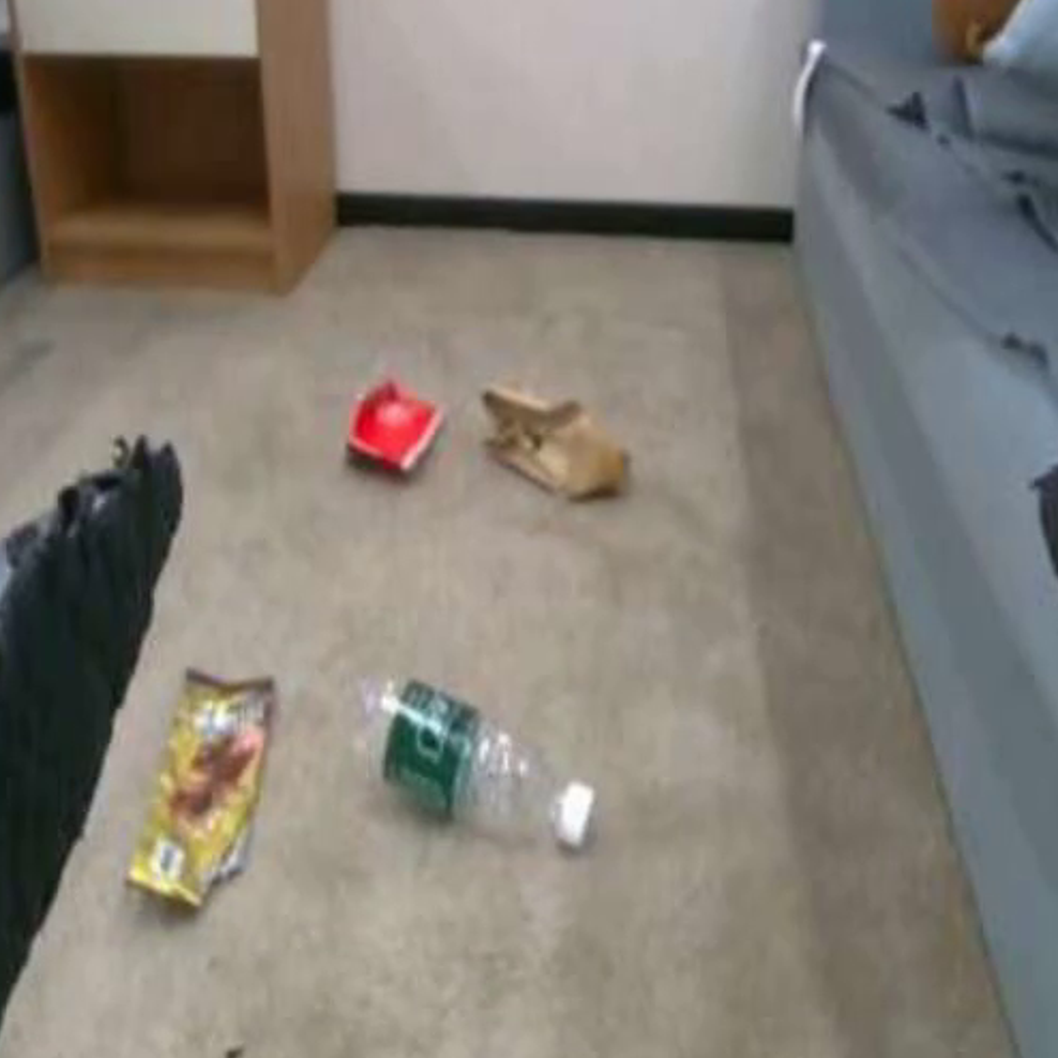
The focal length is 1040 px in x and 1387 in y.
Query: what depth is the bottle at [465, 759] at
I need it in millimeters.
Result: 737 millimeters
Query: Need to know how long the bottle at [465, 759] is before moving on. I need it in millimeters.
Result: 212 millimeters
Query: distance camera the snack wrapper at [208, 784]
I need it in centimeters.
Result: 78.0 centimeters
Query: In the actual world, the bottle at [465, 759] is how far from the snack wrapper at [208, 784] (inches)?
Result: 7.9 inches
